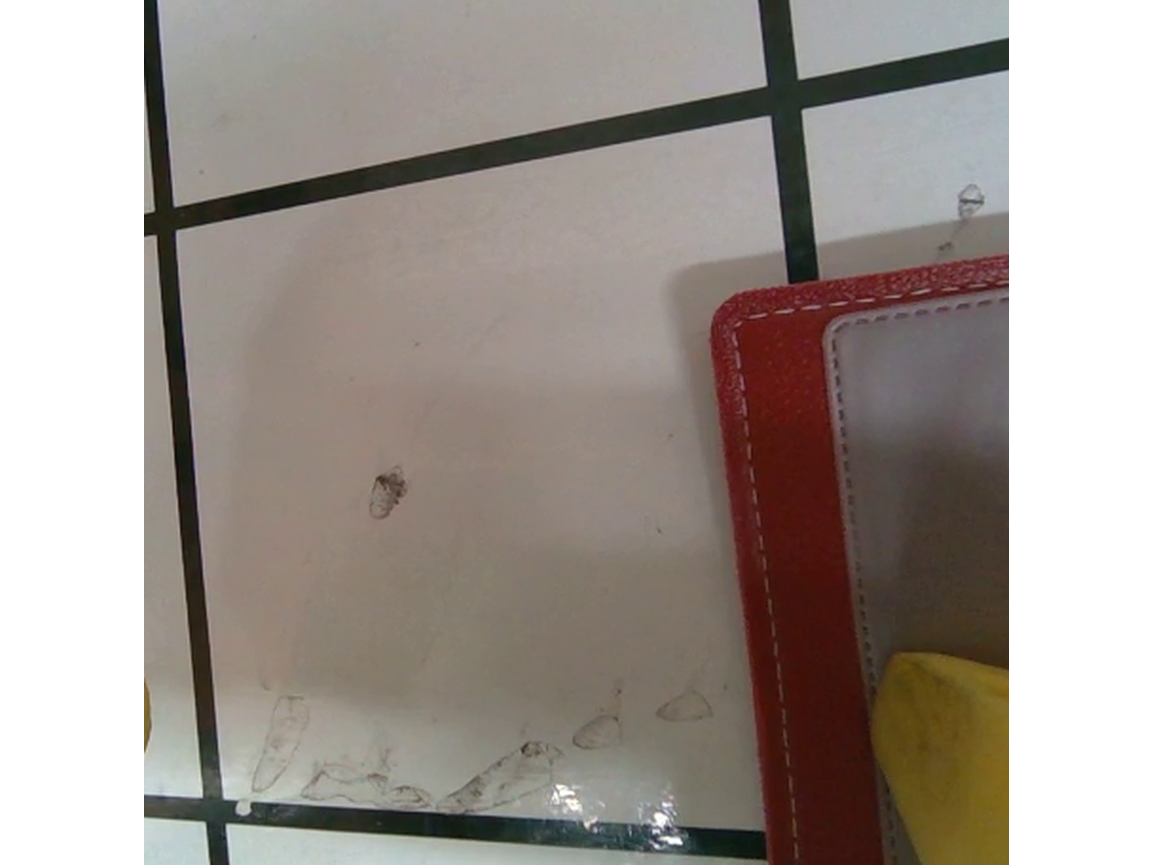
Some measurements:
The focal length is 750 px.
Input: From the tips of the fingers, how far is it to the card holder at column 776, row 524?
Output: 39 mm
